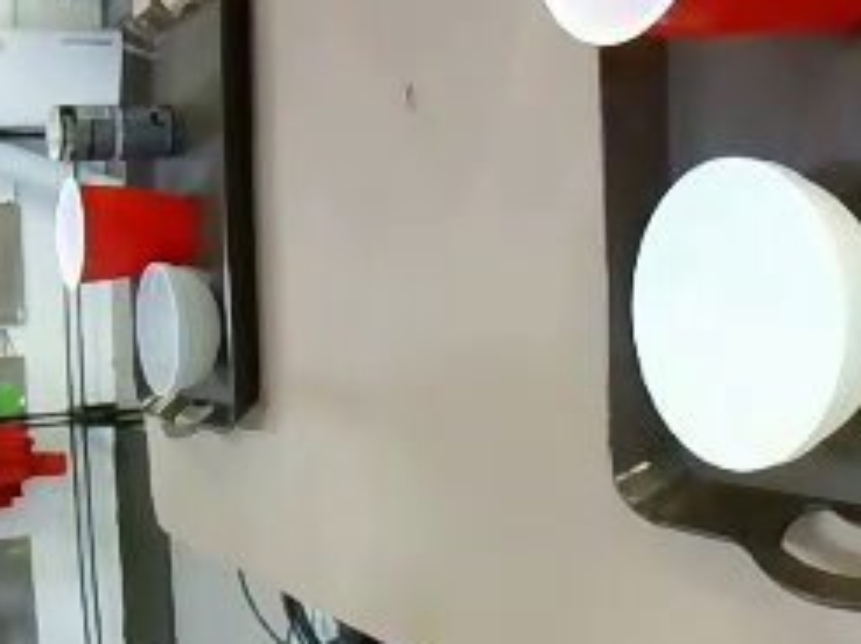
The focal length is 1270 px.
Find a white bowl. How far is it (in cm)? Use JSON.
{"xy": [761, 285], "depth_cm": 43.1}
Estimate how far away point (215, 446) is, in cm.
111.2
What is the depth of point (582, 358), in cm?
62.5
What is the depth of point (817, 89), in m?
0.467
